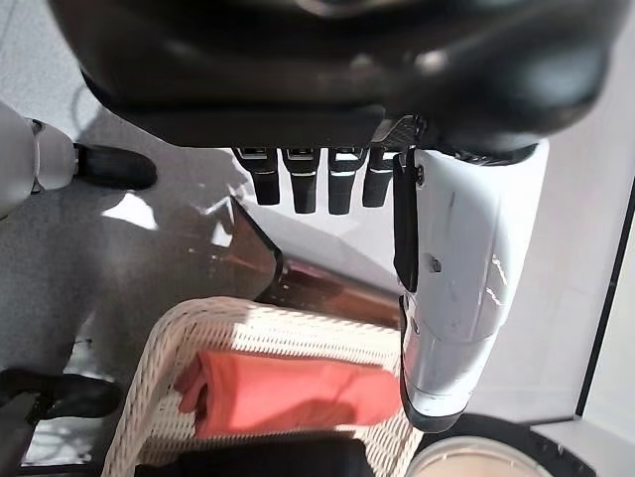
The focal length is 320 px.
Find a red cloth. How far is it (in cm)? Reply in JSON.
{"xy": [239, 393], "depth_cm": 27.4}
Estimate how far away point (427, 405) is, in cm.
10.6
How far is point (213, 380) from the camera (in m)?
0.269
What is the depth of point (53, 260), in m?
0.517
